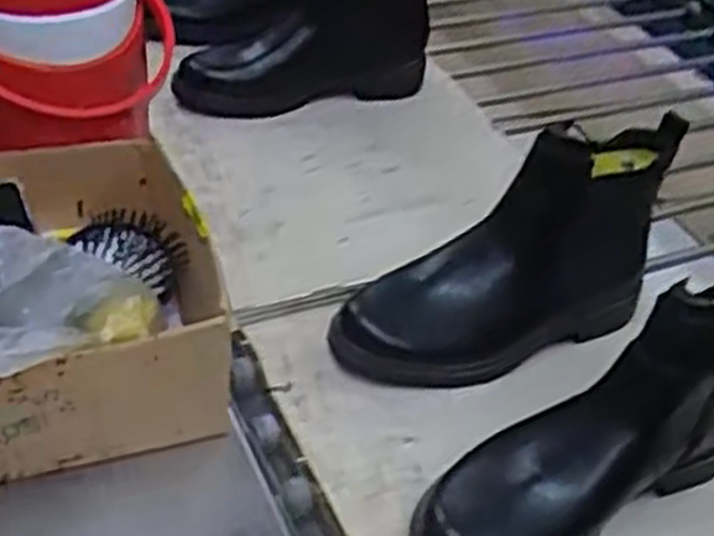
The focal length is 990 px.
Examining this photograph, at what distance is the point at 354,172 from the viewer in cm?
92.8

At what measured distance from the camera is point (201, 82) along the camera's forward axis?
0.953 m

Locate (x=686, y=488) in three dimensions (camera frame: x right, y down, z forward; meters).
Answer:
(0.225, 0.151, 0.689)

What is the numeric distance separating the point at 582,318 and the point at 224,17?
535 millimetres

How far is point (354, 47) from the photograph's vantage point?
0.980m

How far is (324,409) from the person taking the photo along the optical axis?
27.60 inches

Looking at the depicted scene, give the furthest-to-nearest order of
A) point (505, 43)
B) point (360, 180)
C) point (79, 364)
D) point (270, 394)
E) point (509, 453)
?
point (505, 43) > point (360, 180) > point (270, 394) > point (509, 453) > point (79, 364)

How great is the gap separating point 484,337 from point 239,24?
1.648 feet

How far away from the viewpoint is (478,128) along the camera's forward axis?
1.002 m

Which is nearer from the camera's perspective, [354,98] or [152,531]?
[152,531]

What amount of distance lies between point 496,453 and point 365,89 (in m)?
0.485

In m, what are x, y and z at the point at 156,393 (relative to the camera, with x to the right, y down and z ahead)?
(-0.118, 0.074, 0.579)

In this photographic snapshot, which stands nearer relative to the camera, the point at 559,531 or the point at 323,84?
the point at 559,531

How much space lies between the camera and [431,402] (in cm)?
71.6

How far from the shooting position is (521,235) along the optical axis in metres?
0.730

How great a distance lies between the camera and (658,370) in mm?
584

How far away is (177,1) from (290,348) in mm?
521

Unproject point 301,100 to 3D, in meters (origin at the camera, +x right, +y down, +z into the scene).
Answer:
(-0.056, -0.169, 0.995)

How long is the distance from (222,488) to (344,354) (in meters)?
0.153

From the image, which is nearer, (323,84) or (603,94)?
(323,84)

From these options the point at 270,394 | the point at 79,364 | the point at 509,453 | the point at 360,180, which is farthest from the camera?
the point at 360,180

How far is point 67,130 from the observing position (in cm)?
65.9

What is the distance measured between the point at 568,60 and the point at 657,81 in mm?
101
